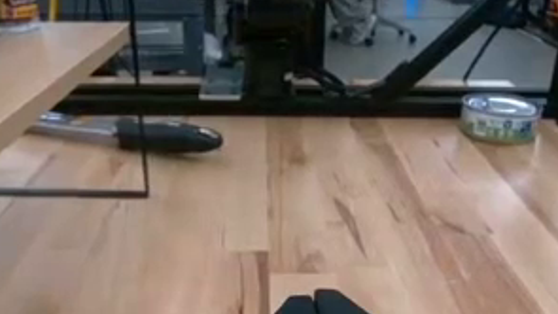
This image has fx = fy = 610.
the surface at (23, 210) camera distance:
48.9 centimeters
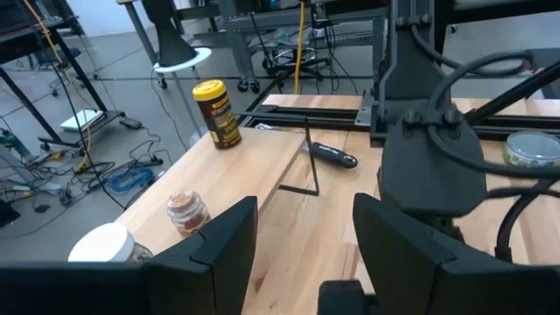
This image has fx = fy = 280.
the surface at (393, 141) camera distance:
18.8 centimeters
